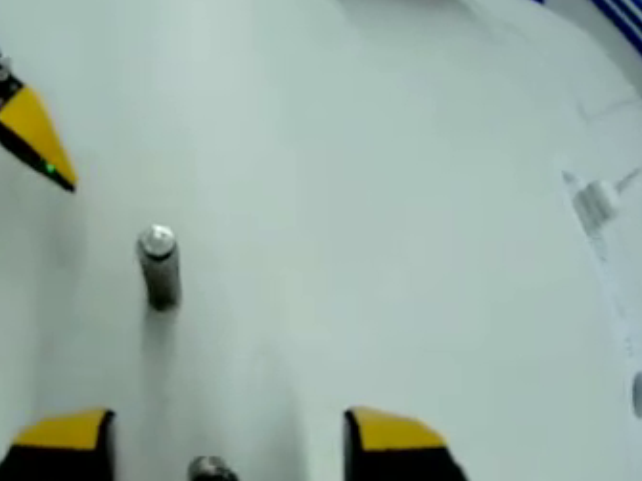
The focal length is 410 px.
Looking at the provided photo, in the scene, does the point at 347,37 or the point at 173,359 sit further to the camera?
the point at 347,37

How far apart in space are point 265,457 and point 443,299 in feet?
0.43

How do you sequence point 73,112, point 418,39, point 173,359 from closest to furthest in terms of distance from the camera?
point 173,359, point 73,112, point 418,39

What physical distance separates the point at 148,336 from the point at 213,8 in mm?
291

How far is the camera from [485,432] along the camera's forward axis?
0.642ft

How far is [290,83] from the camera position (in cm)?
28.0

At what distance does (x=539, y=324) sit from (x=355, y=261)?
14.1 centimetres

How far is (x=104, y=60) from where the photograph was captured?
9.60 inches

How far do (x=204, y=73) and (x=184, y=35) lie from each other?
0.06 meters

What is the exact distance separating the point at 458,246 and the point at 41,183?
0.26m

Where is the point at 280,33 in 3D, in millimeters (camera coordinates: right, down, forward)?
(-28, -176, 312)

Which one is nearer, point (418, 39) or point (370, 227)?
point (370, 227)

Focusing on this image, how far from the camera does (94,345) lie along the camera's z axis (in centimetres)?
15.8

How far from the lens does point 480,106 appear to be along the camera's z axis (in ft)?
1.13

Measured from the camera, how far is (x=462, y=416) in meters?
0.20

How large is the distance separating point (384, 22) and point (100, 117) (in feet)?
0.99

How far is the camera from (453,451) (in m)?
0.19

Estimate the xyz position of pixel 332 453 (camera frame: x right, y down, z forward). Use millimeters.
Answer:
(10, 98, 169)

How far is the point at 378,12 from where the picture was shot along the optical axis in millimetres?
384

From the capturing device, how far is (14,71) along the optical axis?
0.710ft

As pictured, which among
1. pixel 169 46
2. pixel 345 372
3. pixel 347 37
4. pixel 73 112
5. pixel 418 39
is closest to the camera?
pixel 345 372

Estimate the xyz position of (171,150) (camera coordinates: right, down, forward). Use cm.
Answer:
(-8.7, -5.3, 22.1)
